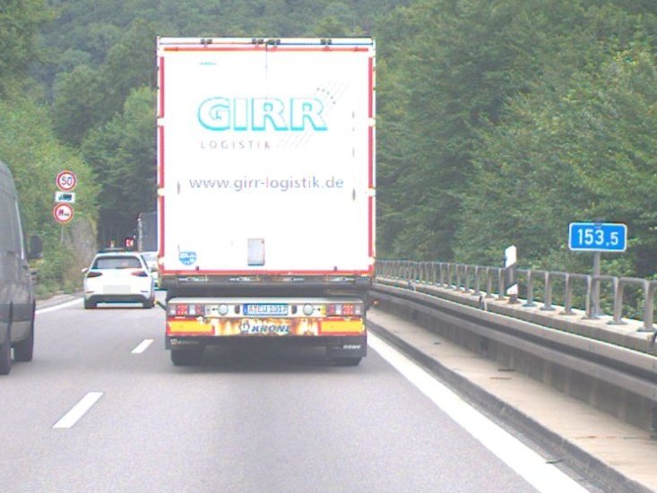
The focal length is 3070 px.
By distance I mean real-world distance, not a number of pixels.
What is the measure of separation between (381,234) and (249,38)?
2677 millimetres

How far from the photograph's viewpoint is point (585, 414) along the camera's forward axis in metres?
24.4

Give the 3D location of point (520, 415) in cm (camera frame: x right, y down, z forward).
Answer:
(167, 146, 2668)

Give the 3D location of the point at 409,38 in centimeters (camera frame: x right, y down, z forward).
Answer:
(92, -235, 3503)

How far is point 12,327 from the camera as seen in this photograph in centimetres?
3302

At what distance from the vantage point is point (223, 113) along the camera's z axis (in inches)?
1379

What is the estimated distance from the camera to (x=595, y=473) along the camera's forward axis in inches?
789

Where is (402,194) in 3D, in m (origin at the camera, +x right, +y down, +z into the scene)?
(0.85, -0.59, 35.18)

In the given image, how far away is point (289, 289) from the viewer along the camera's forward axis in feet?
128

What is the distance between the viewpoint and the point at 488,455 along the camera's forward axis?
22.0 m

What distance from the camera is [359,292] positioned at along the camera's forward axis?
1391 inches

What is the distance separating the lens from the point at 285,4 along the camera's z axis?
115 ft

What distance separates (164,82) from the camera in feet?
113
